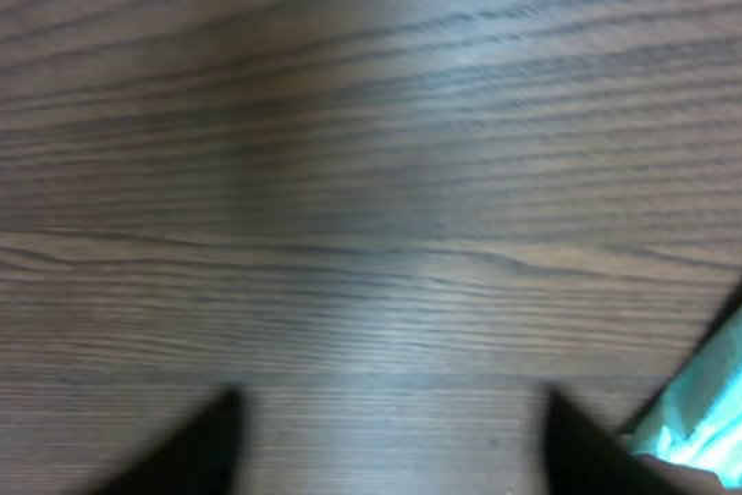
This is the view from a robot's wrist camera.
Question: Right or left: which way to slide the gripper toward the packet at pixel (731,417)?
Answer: right

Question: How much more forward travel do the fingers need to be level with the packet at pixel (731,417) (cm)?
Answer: around 8.2 cm

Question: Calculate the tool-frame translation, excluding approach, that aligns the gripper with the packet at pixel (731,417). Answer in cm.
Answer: 16.4 cm right; 9.1 cm down

